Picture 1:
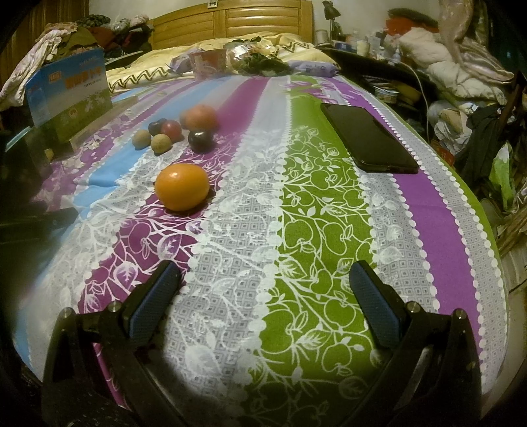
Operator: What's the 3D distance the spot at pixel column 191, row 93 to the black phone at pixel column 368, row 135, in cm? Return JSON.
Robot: {"value_cm": 38.3}
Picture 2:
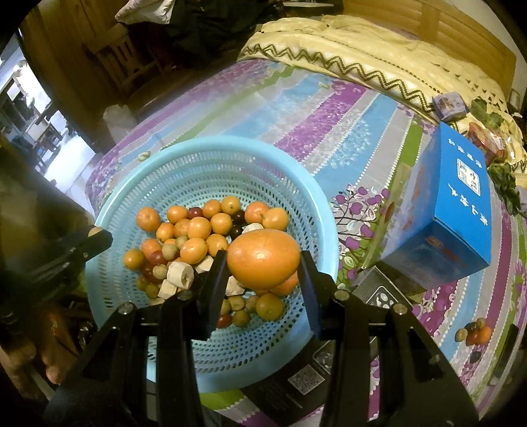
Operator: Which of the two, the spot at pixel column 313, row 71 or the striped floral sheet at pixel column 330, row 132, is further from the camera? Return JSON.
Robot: {"value": "spot at pixel column 313, row 71"}
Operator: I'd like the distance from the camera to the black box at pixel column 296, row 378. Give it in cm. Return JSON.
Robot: {"value_cm": 13.4}
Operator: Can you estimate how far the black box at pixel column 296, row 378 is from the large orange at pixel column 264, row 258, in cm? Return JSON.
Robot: {"value_cm": 13.6}
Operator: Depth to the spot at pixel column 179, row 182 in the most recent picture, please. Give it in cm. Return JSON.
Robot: {"value_cm": 33.2}
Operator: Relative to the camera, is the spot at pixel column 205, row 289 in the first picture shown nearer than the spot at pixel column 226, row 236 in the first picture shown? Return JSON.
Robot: {"value": true}
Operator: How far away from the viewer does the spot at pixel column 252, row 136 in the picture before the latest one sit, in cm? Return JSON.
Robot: {"value_cm": 20.6}
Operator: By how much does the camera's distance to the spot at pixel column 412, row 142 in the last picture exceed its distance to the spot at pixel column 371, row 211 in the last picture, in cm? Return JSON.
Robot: {"value_cm": 6.6}
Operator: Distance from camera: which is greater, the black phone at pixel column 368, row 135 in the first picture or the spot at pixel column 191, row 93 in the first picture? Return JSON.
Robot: {"value": "spot at pixel column 191, row 93 in the first picture"}
